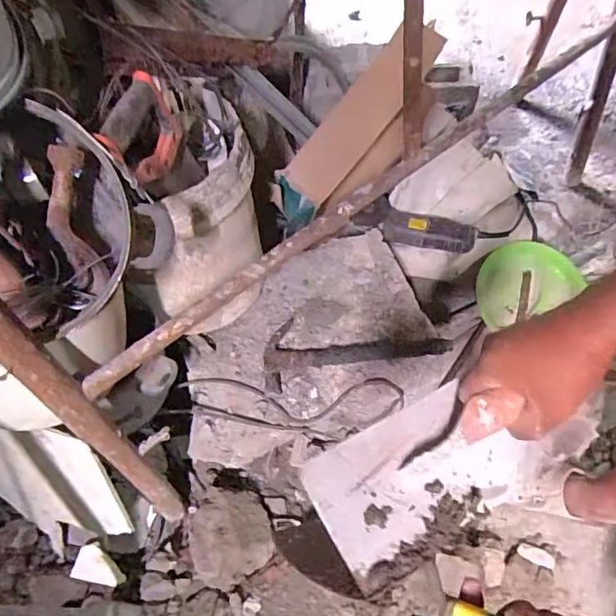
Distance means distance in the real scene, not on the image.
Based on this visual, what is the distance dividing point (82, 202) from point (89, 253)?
0.260ft

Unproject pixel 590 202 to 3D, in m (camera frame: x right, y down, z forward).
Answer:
(0.694, -0.258, 1.273)

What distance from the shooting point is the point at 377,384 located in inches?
35.68

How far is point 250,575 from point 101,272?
22.07 inches

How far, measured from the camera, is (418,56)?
67.5 centimetres

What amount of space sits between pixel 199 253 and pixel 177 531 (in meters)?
0.477

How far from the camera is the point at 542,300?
1.089 meters

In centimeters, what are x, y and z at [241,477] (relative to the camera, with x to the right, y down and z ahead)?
(-12.3, 31.3, 96.0)

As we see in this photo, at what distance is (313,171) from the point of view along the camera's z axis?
108.1cm

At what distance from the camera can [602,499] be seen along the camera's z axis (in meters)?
0.893

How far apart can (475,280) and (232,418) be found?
1.952 feet

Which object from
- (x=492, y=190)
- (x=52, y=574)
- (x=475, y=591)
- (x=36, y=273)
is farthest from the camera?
(x=492, y=190)

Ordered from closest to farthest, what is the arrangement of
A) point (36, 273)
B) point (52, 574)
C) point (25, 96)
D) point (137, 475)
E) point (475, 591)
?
point (475, 591)
point (25, 96)
point (36, 273)
point (137, 475)
point (52, 574)

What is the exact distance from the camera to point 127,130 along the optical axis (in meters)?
0.591

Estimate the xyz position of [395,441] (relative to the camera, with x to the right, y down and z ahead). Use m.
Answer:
(0.077, 0.117, 0.456)

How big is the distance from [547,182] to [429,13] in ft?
2.510

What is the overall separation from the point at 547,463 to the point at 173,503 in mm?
620

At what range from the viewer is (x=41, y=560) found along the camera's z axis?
882mm

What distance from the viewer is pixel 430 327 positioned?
0.953m

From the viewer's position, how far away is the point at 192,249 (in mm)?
756

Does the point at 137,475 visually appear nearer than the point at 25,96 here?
No

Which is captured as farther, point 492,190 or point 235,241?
point 492,190

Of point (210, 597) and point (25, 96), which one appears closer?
point (25, 96)
